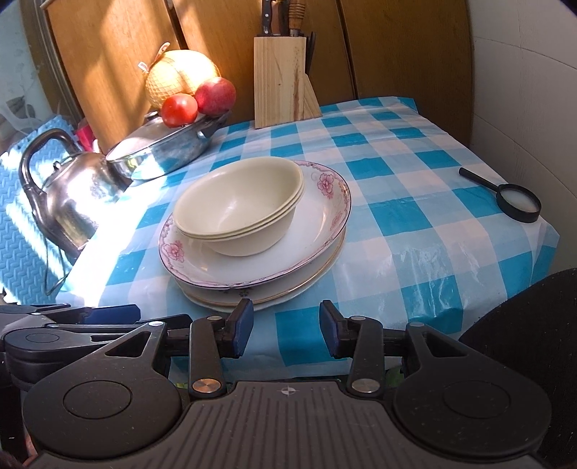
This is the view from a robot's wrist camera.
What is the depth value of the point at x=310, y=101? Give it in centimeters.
54.5

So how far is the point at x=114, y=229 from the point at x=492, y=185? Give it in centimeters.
56.5

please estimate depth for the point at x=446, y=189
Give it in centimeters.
28.5

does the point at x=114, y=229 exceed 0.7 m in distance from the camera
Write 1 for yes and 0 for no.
0

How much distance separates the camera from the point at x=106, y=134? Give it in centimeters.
63.6

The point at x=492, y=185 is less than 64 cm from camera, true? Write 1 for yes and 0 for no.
1

